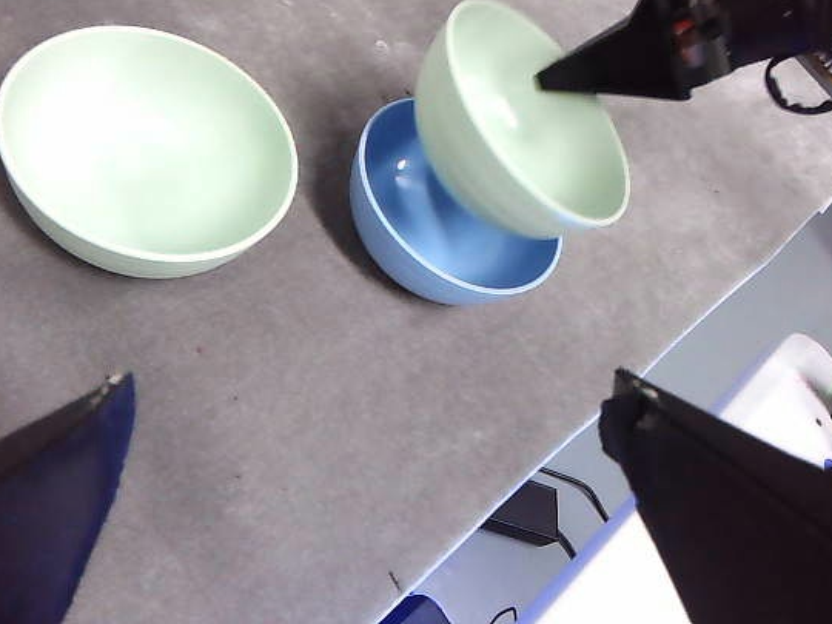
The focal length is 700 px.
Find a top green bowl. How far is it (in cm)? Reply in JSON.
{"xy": [532, 157], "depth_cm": 43.9}
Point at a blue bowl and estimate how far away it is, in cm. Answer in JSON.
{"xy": [439, 250], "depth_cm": 44.1}
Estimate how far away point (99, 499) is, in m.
0.11
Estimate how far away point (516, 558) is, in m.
1.29
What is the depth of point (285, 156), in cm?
36.2
